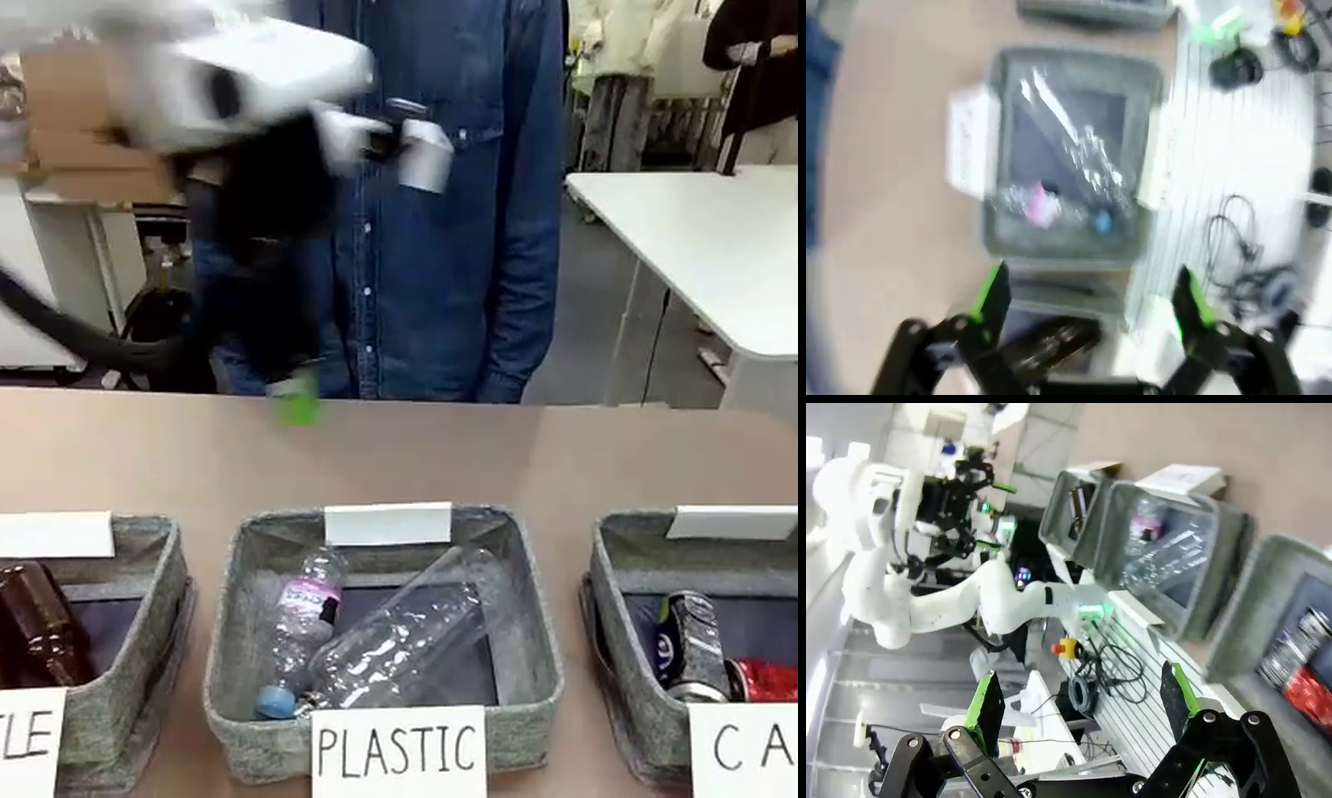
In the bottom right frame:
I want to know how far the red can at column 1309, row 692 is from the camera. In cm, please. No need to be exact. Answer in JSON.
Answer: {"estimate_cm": 29}
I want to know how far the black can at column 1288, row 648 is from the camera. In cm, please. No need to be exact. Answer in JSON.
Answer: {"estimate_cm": 32}
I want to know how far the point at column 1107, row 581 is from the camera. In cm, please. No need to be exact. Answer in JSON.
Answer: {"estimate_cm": 63}
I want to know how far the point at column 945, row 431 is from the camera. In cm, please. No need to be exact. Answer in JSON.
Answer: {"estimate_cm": 436}
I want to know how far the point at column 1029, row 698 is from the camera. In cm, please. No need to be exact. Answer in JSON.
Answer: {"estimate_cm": 121}
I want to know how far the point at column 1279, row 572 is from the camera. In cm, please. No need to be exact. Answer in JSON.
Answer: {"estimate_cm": 33}
